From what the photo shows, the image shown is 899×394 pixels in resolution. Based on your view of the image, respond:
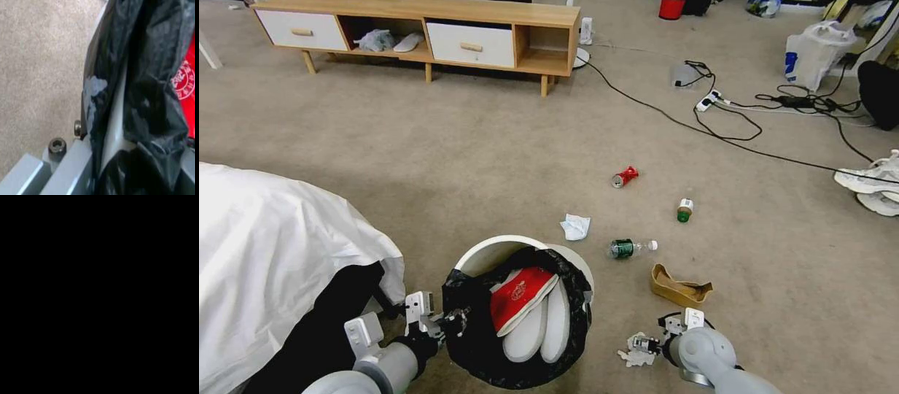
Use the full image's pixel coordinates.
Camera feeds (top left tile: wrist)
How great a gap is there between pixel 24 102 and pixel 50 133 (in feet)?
0.236

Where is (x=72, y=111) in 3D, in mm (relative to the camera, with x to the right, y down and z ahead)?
(-59, 23, 469)

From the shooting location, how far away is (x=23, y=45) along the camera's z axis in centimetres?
43.4

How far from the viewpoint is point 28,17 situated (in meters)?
0.458

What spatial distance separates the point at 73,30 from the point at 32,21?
0.109 m

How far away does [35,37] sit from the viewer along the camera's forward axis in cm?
45.8

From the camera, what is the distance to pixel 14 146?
1.238 feet

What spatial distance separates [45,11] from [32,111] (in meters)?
0.196

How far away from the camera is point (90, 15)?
584mm

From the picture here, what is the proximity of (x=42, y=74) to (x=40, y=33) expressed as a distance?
7.8 centimetres

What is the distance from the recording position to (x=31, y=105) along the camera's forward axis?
41.5 cm

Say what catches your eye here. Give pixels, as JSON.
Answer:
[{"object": "black bag", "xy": [157, 37]}]

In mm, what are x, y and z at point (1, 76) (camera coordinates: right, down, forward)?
(-187, -31, 392)

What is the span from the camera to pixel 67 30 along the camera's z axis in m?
0.518

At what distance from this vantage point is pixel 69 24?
20.80 inches
